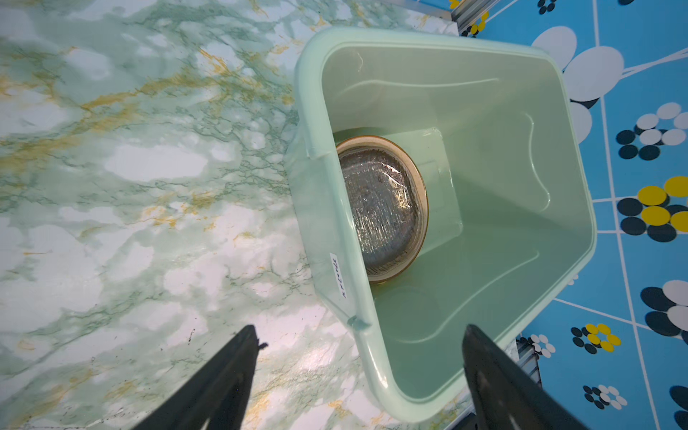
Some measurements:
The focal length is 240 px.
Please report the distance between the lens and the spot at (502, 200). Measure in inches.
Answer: 15.7 in.
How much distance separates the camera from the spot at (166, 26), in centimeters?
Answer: 27.2 cm.
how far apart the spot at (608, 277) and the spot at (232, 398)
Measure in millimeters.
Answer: 590 mm.
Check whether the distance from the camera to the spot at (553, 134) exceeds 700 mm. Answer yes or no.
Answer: No.
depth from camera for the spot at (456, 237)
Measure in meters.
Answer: 0.458 m.
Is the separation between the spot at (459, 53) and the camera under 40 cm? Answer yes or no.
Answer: Yes.
